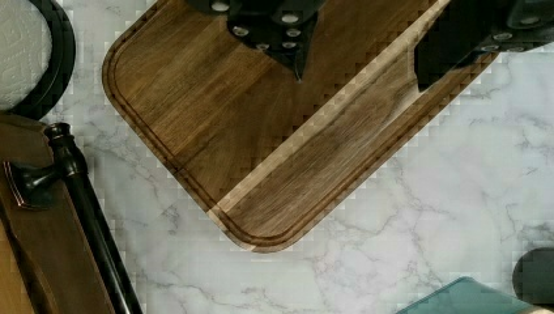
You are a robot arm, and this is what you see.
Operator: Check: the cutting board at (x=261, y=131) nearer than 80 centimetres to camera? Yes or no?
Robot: yes
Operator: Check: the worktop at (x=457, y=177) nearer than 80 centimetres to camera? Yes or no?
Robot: yes
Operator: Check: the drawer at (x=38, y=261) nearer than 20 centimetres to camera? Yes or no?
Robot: no
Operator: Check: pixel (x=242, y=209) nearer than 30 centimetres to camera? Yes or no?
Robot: no
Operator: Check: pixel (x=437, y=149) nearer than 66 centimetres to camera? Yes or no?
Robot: yes
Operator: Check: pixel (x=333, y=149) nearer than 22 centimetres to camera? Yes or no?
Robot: no
